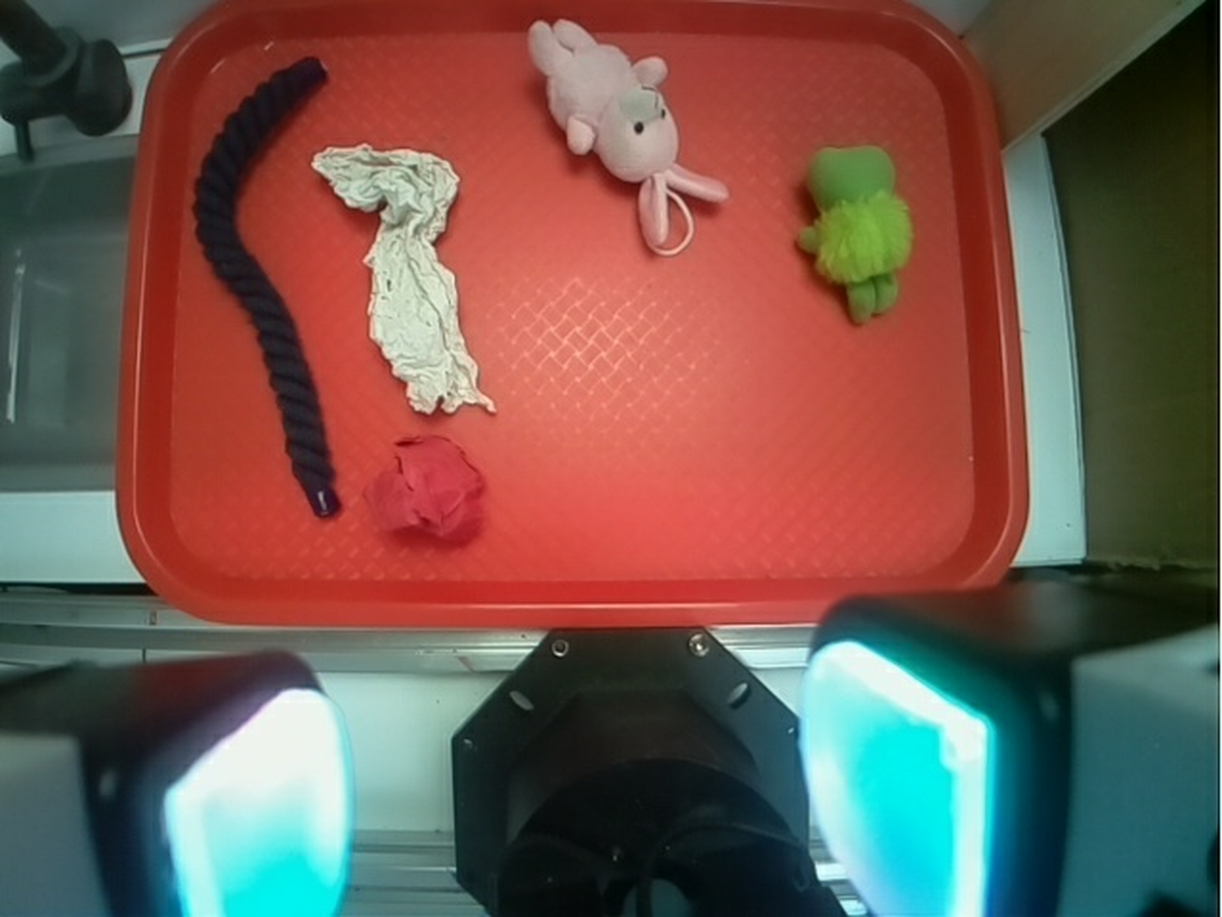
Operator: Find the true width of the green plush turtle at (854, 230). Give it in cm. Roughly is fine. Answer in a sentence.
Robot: Side to side, the width of the green plush turtle at (854, 230) is about 5 cm.
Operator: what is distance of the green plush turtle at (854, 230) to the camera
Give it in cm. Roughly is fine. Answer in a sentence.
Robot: Along the camera's viewing axis, the green plush turtle at (854, 230) is 26 cm out.
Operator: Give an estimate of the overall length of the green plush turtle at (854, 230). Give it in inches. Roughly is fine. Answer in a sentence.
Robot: At full length, the green plush turtle at (854, 230) measures close to 3 in.
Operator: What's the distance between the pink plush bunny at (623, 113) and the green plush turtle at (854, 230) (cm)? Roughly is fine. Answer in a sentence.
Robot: As the crow flies, the pink plush bunny at (623, 113) to the green plush turtle at (854, 230) is 11 cm.
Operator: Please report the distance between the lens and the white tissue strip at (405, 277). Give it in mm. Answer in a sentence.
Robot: Along the camera's viewing axis, the white tissue strip at (405, 277) is 268 mm out.
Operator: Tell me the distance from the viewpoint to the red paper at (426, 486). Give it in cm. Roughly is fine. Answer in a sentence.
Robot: From the lens, the red paper at (426, 486) is about 24 cm away.
